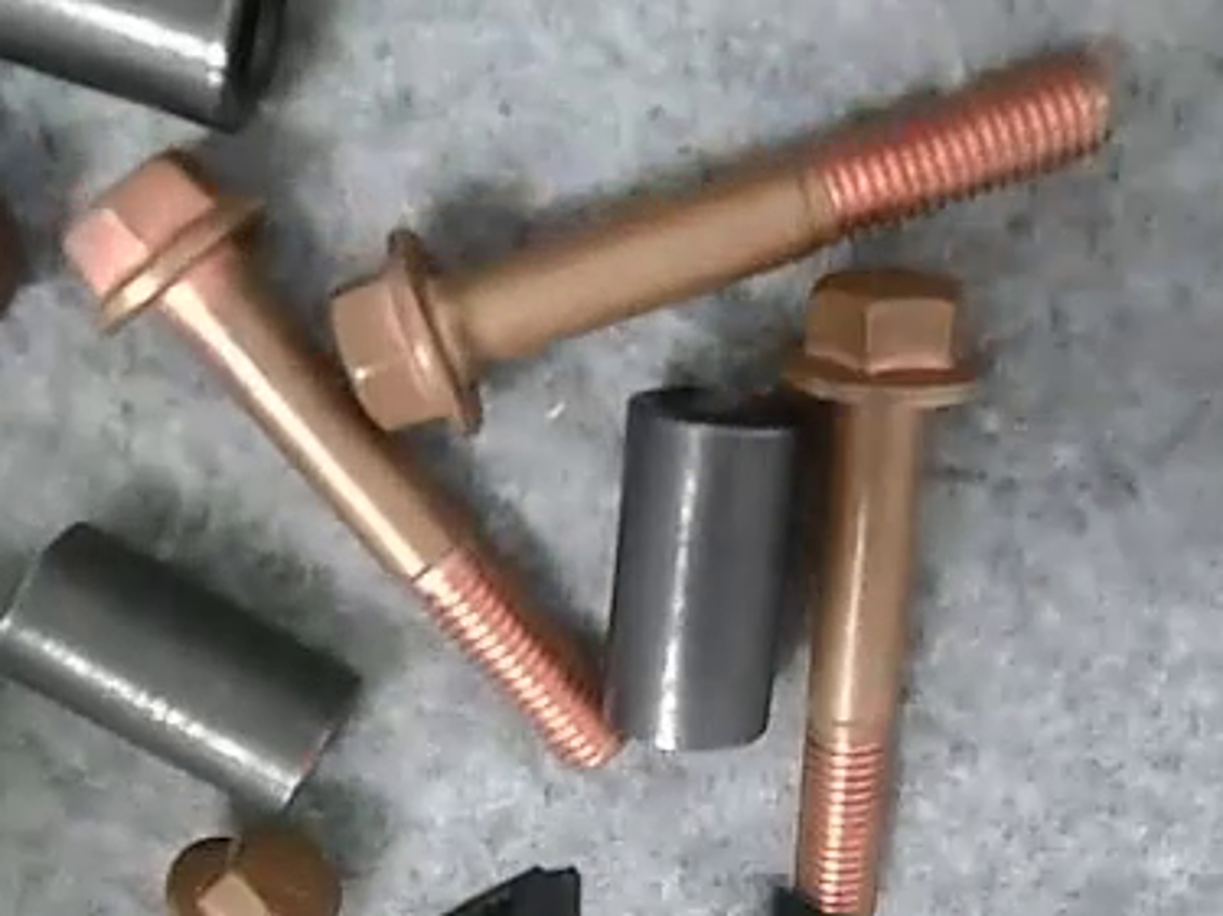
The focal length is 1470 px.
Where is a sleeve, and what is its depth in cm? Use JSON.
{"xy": [696, 565], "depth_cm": 14.5}
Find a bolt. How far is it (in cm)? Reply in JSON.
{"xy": [859, 594], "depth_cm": 15.0}
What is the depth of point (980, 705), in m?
0.17
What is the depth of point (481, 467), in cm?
15.6
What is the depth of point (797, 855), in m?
0.17
